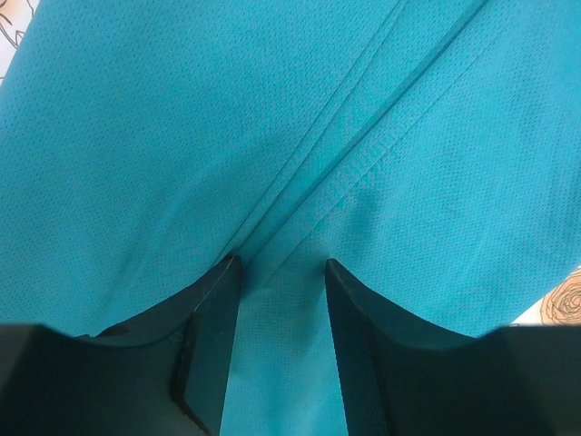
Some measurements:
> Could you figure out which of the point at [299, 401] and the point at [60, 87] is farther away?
The point at [299, 401].
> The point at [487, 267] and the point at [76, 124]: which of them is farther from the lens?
The point at [487, 267].
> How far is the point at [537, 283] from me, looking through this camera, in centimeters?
16.2cm.
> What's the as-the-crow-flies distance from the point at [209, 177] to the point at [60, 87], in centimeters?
5.6cm.
